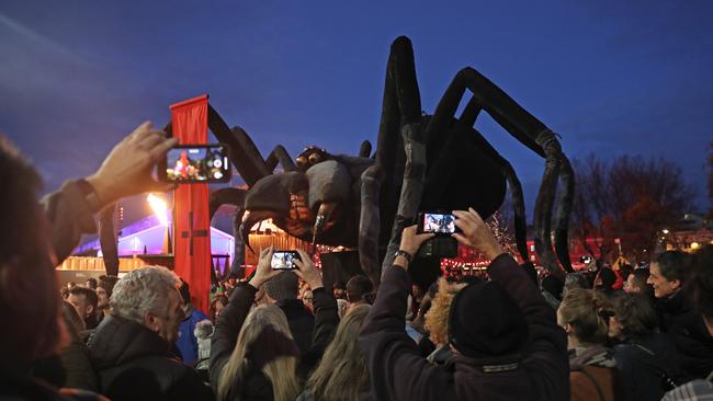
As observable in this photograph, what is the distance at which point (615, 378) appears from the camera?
9.53 feet

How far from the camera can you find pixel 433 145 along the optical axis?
38.1 ft

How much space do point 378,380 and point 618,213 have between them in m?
47.0

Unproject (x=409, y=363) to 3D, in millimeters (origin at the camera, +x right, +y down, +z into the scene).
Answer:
(187, 572, 1999)

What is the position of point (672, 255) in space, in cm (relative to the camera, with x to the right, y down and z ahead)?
(266, 46, 478)

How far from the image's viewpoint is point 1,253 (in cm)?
89

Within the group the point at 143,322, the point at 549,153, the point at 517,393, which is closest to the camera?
the point at 517,393

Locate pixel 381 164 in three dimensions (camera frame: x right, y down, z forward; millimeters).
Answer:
(451, -652, 10422)

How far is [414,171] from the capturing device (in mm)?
9141

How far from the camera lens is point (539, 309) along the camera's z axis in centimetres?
227

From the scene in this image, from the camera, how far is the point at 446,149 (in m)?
12.2

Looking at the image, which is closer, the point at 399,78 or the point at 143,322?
the point at 143,322

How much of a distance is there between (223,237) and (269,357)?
82.6ft

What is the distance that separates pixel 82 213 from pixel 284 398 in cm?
173

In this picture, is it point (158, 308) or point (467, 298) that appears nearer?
point (467, 298)

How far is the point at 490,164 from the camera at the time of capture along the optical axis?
12.7 meters

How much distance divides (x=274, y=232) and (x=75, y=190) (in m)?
26.9

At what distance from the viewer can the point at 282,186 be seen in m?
11.6

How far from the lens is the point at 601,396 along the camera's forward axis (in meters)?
2.78

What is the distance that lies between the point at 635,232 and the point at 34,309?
48287mm

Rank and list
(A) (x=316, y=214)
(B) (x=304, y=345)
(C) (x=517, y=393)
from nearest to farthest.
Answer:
1. (C) (x=517, y=393)
2. (B) (x=304, y=345)
3. (A) (x=316, y=214)

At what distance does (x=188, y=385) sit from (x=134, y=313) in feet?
1.27

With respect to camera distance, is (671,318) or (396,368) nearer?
(396,368)
